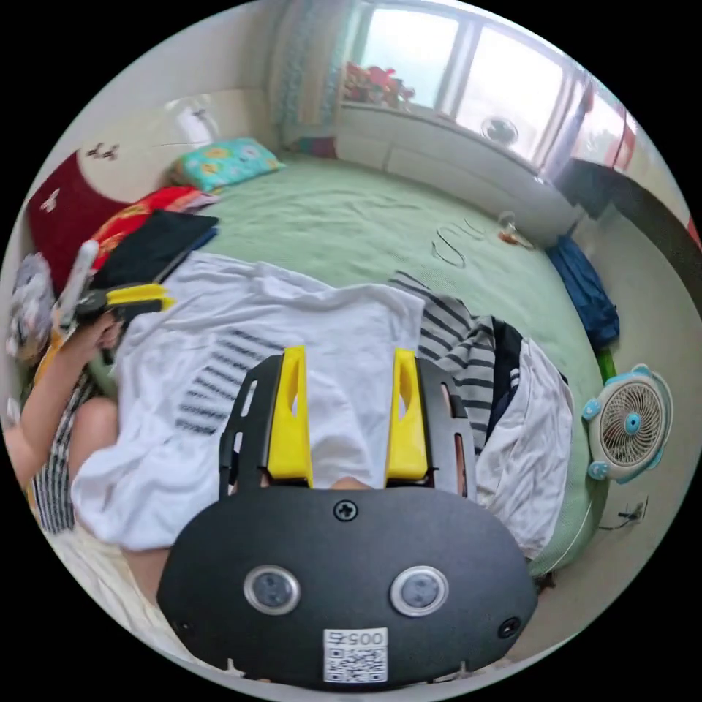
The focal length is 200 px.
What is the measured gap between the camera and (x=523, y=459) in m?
0.195

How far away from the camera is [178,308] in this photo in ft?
0.952

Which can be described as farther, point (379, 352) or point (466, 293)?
point (466, 293)

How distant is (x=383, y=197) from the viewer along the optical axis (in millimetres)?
666

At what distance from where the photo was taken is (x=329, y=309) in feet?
1.103

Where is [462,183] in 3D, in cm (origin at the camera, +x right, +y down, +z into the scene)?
(62.0, -95.9, 81.0)

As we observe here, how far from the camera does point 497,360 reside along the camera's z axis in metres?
0.276

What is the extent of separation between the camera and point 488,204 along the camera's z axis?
83.0 centimetres

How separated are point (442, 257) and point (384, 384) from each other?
421 millimetres

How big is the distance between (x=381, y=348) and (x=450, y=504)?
0.245 metres

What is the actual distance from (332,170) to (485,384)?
1.138m

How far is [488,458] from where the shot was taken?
0.191 metres

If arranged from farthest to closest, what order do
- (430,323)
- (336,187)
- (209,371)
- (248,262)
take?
(336,187), (248,262), (430,323), (209,371)

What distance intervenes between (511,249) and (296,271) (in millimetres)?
872

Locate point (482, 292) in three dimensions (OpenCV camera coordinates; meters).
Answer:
(0.322, -0.154, 0.434)

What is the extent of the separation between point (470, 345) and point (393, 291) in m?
0.152

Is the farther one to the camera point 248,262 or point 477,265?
point 477,265

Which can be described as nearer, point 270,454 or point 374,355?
point 270,454

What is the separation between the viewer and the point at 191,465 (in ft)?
0.645

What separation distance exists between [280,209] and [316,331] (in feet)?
1.553

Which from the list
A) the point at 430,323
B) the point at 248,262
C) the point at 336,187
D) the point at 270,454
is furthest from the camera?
the point at 336,187

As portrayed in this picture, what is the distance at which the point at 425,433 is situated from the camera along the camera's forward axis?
0.232ft

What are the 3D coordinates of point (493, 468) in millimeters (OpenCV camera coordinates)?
(169, 136, 187)
